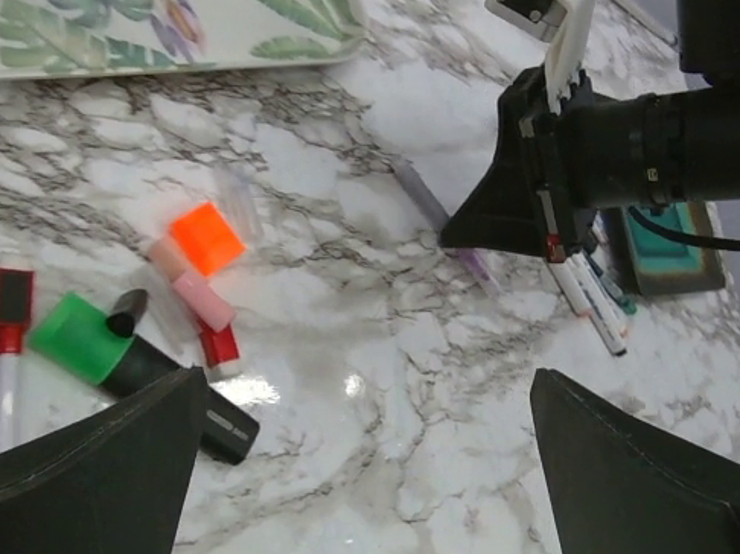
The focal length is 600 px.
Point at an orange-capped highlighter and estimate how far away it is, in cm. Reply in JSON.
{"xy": [201, 232], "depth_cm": 28.9}
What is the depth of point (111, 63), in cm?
28.6
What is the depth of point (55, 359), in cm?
23.9
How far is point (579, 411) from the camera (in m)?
0.113
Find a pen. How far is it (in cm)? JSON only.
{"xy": [15, 276], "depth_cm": 23.3}
